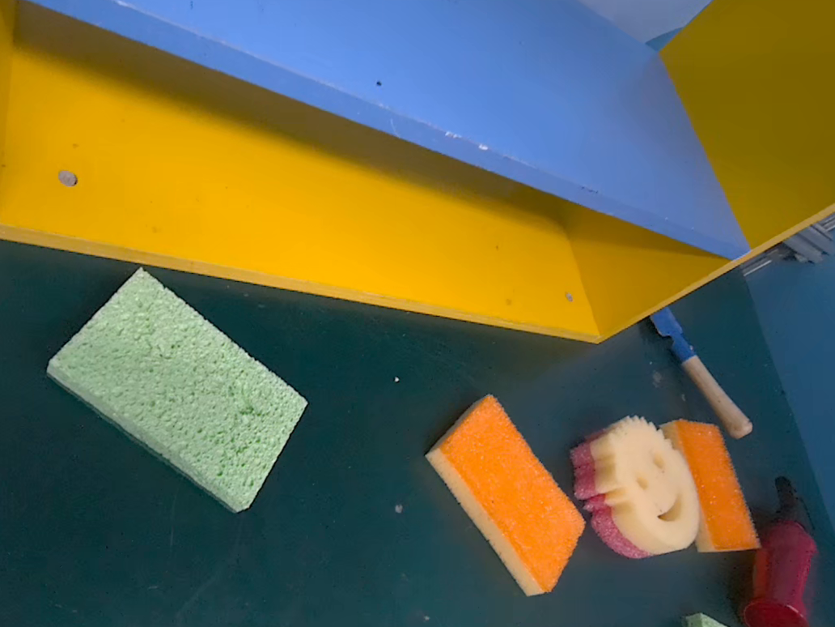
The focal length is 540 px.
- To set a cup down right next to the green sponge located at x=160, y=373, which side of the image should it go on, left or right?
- left
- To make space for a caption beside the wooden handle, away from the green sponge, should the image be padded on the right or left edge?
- right
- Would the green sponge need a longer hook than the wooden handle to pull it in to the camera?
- no
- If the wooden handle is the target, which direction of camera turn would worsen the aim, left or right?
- left
